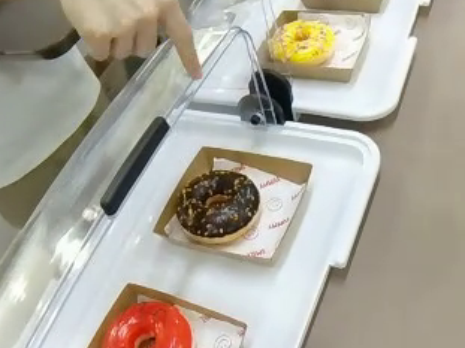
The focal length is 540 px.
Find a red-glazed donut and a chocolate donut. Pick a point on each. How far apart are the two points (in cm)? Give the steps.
Red-glazed donut: at (150, 345), depth ~ 50.0 cm
Chocolate donut: at (219, 202), depth ~ 58.6 cm
Gap across the image ~ 15.3 cm
Depth gap = 58.6 - 50.0 = 8.6 cm
Straight-line distance = sqrt(gap across the image**2 + depth gap**2) = sqrt(15.3**2 + 8.6**2) = 17.6 cm
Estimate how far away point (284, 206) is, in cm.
60.4
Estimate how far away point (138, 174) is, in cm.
39.8
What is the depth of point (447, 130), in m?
0.647
